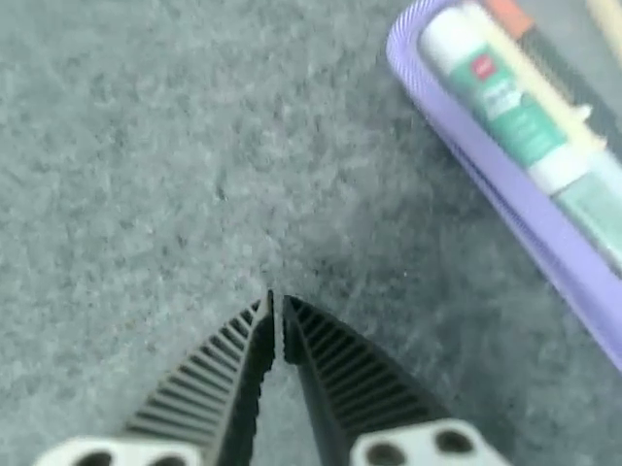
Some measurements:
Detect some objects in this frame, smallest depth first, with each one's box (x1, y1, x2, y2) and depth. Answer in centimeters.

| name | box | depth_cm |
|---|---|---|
| purple pencil case | [387, 0, 622, 370] | 15.0 |
| green glue stick | [419, 7, 622, 270] | 15.9 |
| beige wooden stick | [462, 1, 606, 154] | 16.4 |

